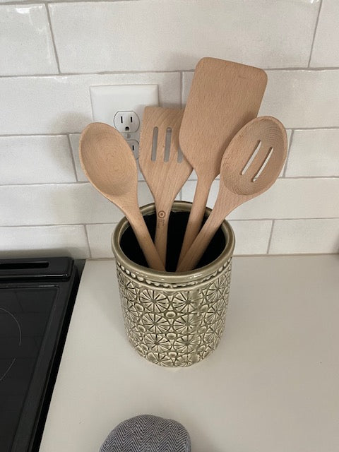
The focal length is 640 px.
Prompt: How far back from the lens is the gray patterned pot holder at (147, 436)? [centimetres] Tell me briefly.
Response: Its depth is about 63.9 cm.

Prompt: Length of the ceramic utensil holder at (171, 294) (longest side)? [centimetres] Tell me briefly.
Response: It measures roughly 17.4 cm.

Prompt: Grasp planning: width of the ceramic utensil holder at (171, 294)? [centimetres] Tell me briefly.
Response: roughly 11.6 cm

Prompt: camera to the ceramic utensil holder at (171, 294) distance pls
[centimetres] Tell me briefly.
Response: Its depth is about 64.9 cm.

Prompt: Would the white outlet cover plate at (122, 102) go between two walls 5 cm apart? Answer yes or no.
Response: No.

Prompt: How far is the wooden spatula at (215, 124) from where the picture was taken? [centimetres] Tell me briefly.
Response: The depth is 68.5 cm.

